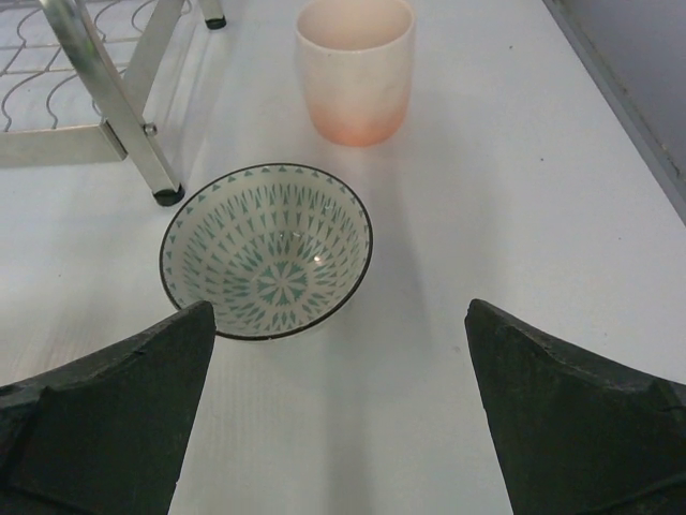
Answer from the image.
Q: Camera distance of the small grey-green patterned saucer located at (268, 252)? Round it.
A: 0.28 m
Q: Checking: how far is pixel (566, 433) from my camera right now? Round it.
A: 0.08 m
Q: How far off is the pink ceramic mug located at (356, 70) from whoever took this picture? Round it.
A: 0.29 m
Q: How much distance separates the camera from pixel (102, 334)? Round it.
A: 0.27 m
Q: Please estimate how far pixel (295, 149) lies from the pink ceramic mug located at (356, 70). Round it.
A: 0.09 m
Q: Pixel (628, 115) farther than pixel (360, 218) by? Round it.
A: 0.13 m
